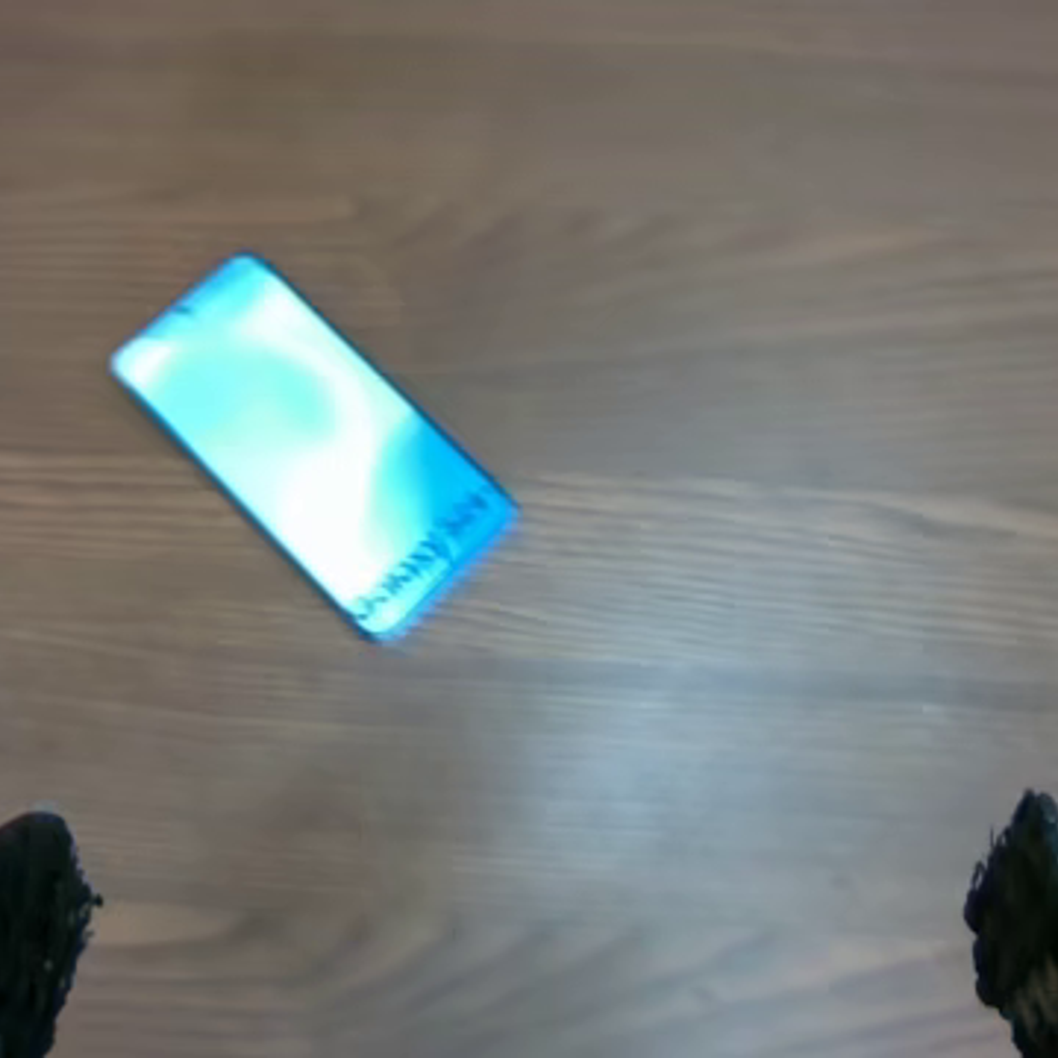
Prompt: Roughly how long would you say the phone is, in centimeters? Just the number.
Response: 16.0

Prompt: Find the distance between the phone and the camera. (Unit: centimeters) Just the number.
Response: 36.3

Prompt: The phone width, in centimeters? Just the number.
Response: 7.2

